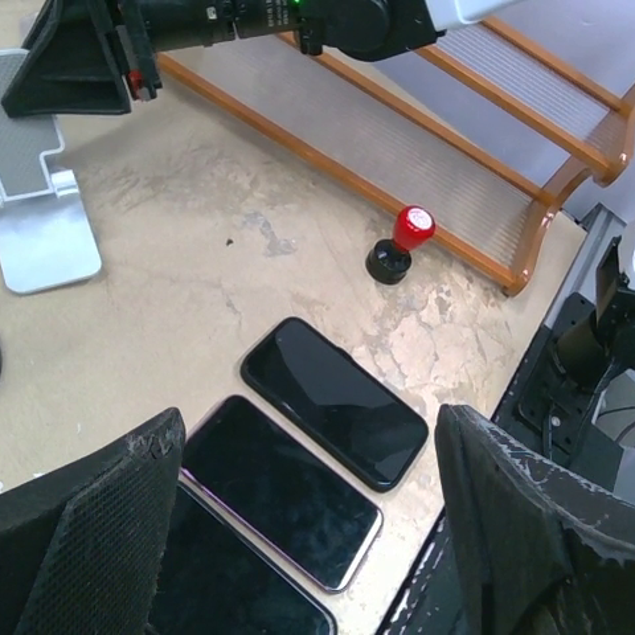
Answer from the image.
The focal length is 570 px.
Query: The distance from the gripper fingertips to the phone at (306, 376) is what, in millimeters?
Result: 307 millimetres
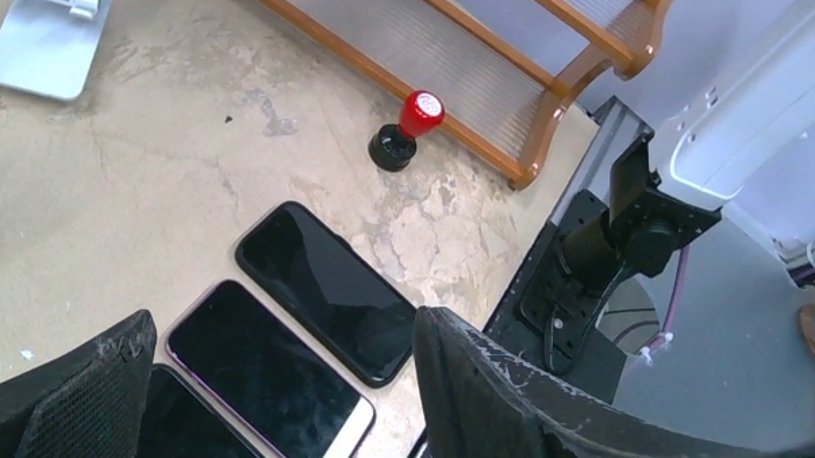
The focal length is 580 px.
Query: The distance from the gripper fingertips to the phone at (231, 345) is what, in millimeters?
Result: 255 millimetres
